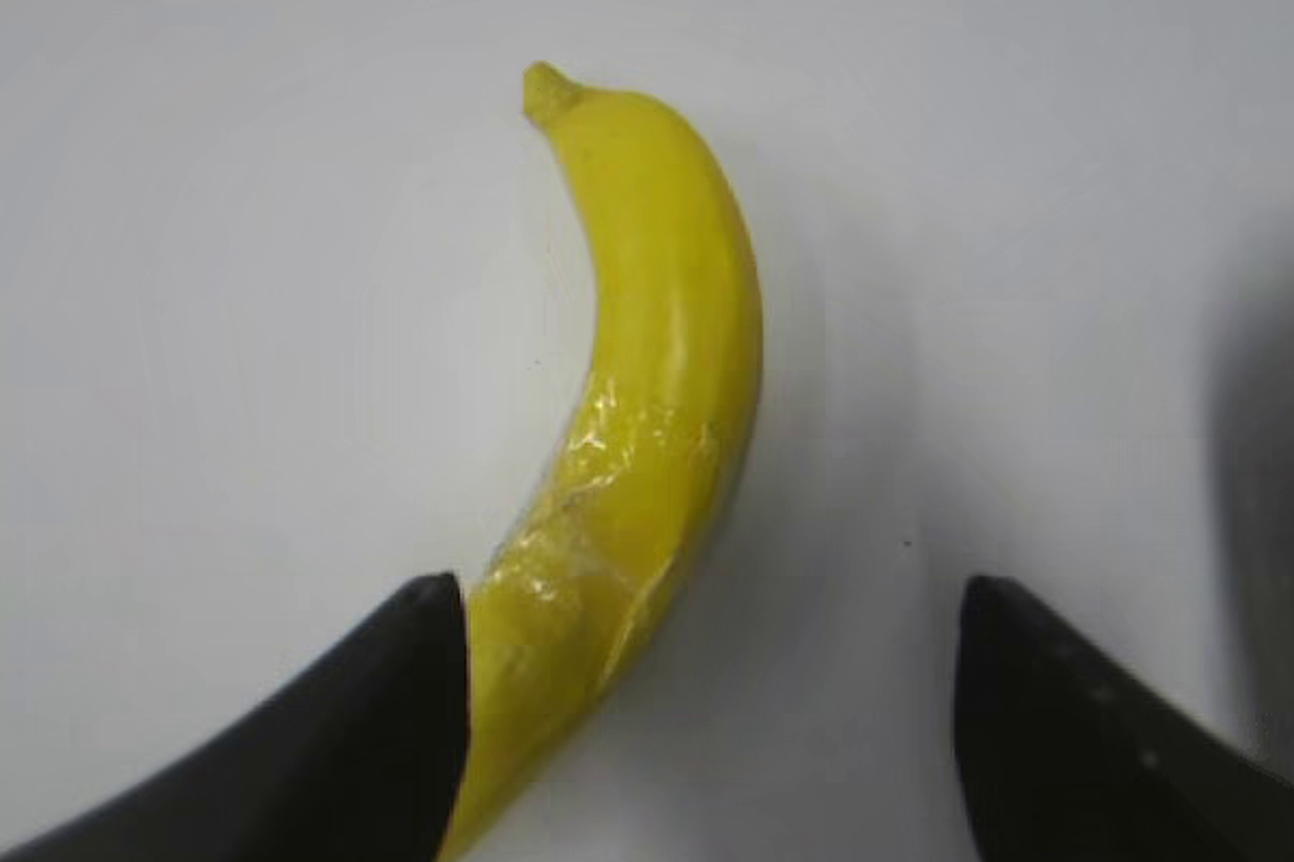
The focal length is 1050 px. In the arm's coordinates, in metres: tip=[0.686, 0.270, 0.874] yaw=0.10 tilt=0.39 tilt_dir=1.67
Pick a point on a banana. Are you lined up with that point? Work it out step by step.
Banana: pixel (633, 424)
Spot straight below the gripper: (704, 536)
Gap right in the picture: about -0.015 m
Gap up in the picture: about 0.025 m
Picture right, in the arm's axes = (cos(yaw), sin(yaw)) = (cos(0.10), sin(0.10)) = (0.995, 0.100)
Picture up, in the arm's axes = (-sin(yaw), cos(yaw)) = (-0.100, 0.995)
Move = gap right * picture right + gap up * picture up = -0.015 * (0.995, 0.100) + 0.025 * (-0.100, 0.995) = (-0.017, 0.023) m
Goal = tip + move = (0.686, 0.270) + (-0.017, 0.023) = (0.669, 0.293) m
Length of the move = sqrt((-0.017)^2 + 0.023^2) = 0.029 m
Lined up (within 0.02 m)? 0.029 >= 0.02, so no
